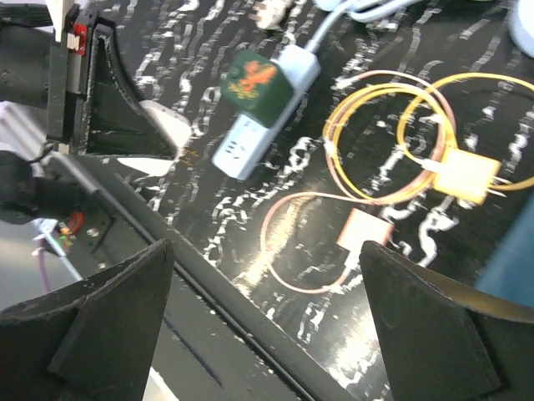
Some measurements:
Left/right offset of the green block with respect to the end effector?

0.011 m to the left

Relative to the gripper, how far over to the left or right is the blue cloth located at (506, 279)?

0.214 m to the right

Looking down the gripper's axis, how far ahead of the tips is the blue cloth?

0.053 m

